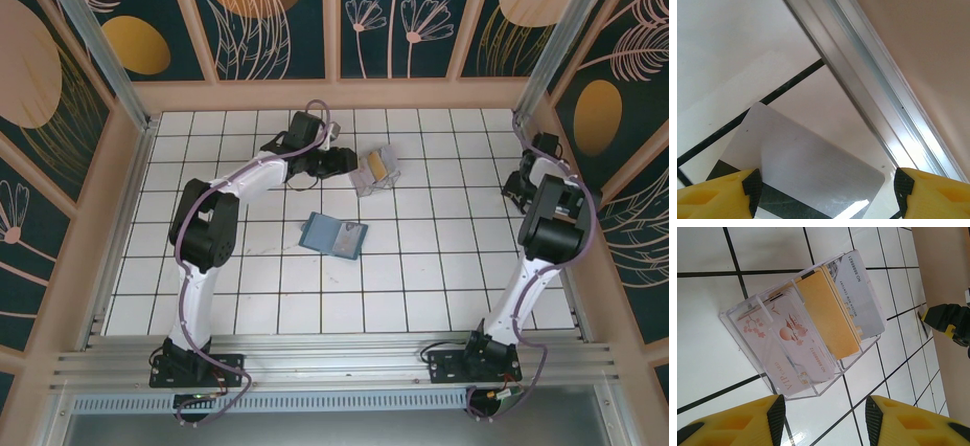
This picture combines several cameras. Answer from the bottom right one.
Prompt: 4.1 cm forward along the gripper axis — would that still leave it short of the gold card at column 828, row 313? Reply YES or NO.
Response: YES

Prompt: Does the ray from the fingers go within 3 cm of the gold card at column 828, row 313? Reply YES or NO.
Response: YES

